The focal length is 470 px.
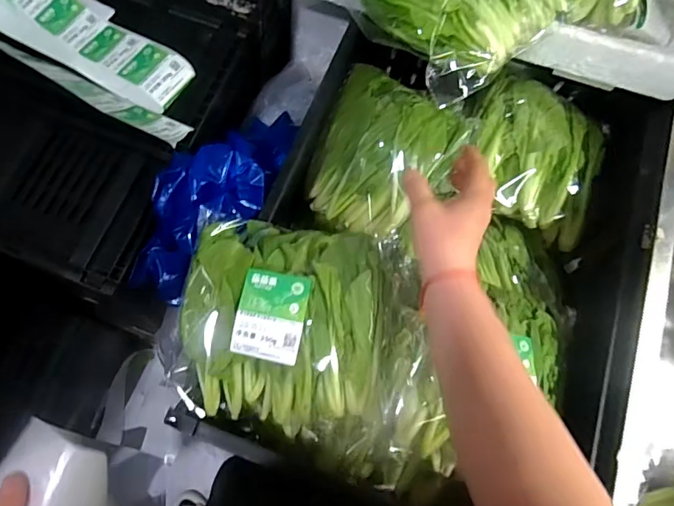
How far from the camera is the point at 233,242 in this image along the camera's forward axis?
44.6 centimetres

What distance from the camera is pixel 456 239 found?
41.1 cm

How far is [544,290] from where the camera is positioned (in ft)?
2.028

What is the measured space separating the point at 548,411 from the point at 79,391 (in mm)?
844

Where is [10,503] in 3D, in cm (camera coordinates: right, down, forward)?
(-21.2, 16.3, 28.3)

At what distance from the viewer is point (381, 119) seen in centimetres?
58.0

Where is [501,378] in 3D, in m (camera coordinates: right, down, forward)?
(0.119, 0.093, 0.371)

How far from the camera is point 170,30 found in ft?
2.013

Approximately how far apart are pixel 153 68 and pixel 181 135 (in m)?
0.094

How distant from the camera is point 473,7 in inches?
19.30

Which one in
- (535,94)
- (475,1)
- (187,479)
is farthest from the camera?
(187,479)

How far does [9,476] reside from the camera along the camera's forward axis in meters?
0.291

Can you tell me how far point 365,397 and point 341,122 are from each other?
0.349 metres

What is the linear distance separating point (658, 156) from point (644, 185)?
3.7 centimetres

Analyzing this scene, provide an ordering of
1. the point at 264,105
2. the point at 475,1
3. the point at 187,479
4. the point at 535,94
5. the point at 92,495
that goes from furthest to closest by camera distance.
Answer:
the point at 187,479
the point at 264,105
the point at 535,94
the point at 475,1
the point at 92,495

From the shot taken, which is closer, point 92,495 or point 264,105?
point 92,495

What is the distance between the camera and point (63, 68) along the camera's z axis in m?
0.563

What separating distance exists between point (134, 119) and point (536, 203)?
507 mm

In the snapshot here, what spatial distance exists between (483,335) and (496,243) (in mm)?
276

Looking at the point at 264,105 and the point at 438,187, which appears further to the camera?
the point at 264,105

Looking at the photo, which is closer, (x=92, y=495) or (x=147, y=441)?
(x=92, y=495)

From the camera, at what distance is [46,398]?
0.767m

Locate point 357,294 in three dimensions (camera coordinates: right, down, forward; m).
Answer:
(0.016, 0.038, 0.436)
